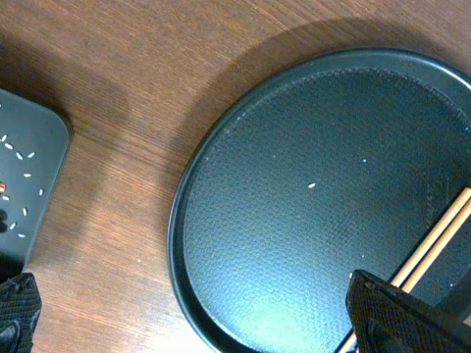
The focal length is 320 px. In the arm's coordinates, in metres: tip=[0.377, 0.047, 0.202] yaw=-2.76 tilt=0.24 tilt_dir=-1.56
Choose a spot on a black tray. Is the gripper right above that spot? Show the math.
Black tray: pixel (334, 163)
Where the gripper would land: (175, 160)
Gap right in the image ≈ 0.157 m
Gap up in the image ≈ -0.003 m
Image right, in the arm's axes = (cos(yaw), sin(yaw)) = (cos(-2.76), sin(-2.76)) = (-0.928, -0.372)
Image up, in the arm's axes = (-sin(yaw), cos(yaw)) = (0.372, -0.928)
Move = gap right × image right + gap up × image up = 0.157 × (-0.928, -0.372) + (-0.003) × (0.372, -0.928) = (-0.147, -0.056) m
Target = tip + move = (0.377, 0.047) + (-0.147, -0.056) = (0.230, -0.009) m
Distance to move = √((-0.147)² + (-0.056)²) = 0.157 m
Lined up (within 0.02 m)? 0.157 ≥ 0.02, so no
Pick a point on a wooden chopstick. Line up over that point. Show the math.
Wooden chopstick: pixel (466, 202)
Where the gripper would land: (175, 160)
Gap right in the image ≈ 0.312 m
Gap up in the image ≈ -0.047 m
Image right, in the arm's axes = (cos(yaw), sin(yaw)) = (cos(-2.76), sin(-2.76)) = (-0.928, -0.372)
Image up, in the arm's axes = (-sin(yaw), cos(yaw)) = (0.372, -0.928)
Move = gap right × image right + gap up × image up = 0.312 × (-0.928, -0.372) + (-0.047) × (0.372, -0.928) = (-0.307, -0.072) m
Target = tip + move = (0.377, 0.047) + (-0.307, -0.072) = (0.070, -0.025) m
Distance to move = √((-0.307)² + (-0.072)²) = 0.315 m
Lined up before the move (within 0.02 m)? 0.315 ≥ 0.02, so no
